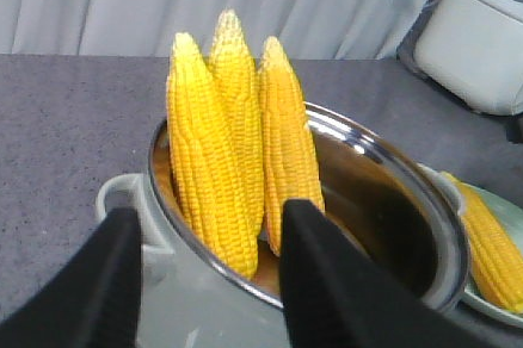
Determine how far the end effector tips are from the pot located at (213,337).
From the fingertips, the distance to the pot located at (213,337) comes to 26.2 cm.
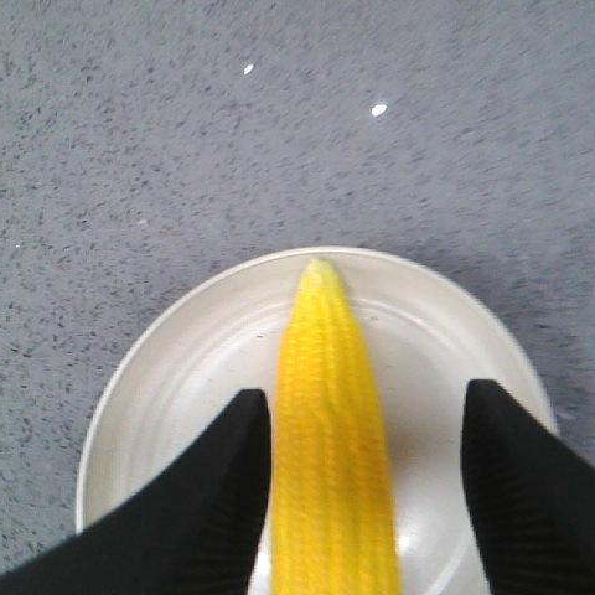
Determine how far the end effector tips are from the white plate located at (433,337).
From the fingertips, the distance to the white plate located at (433,337) comes to 16.6 cm.
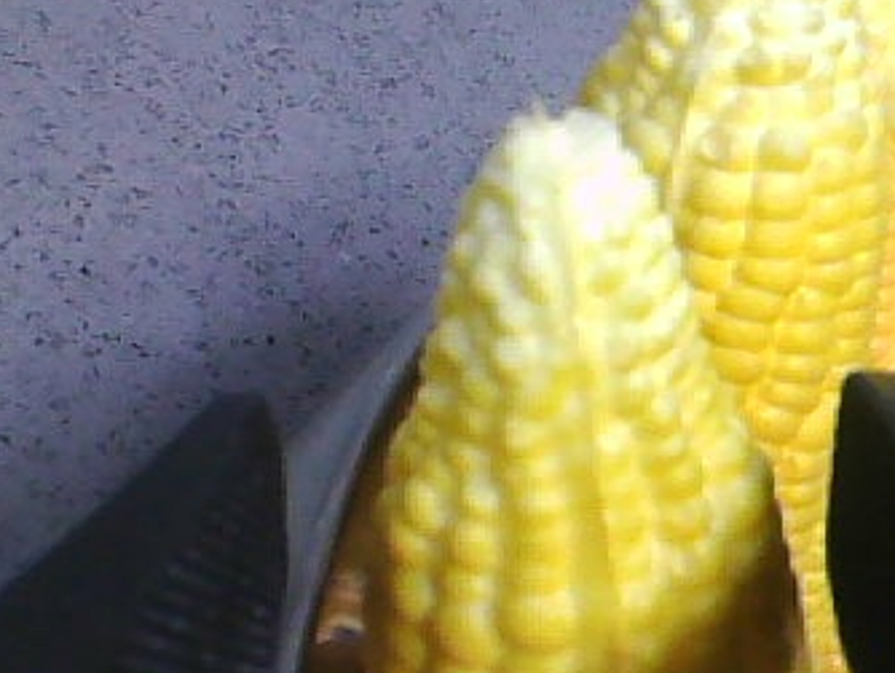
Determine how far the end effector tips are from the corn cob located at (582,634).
From the fingertips, the distance to the corn cob located at (582,634) comes to 1.5 cm.
